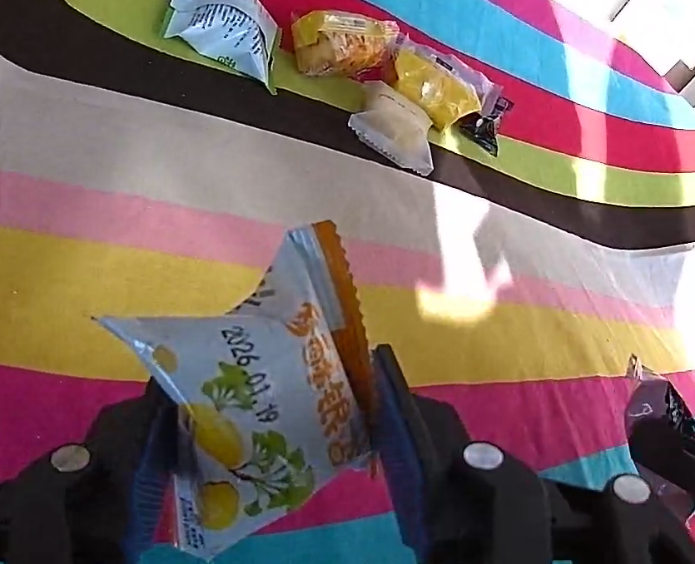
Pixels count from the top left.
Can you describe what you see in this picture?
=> A dark gripper holds a pale wrapped snack packet with yellow fruit and green leaves printed on it, above a colorful striped cloth where several other small packets lie.
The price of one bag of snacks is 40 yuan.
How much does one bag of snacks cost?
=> One bag of snacks costs 40 yuan.
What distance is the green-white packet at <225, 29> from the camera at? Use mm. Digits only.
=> 233
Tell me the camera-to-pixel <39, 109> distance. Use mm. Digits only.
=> 159
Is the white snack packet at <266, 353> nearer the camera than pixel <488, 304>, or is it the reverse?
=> white snack packet at <266, 353>
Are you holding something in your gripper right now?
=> Yes, I am holding a small wrapped packet.
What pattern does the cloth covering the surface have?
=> Multicolored stripes
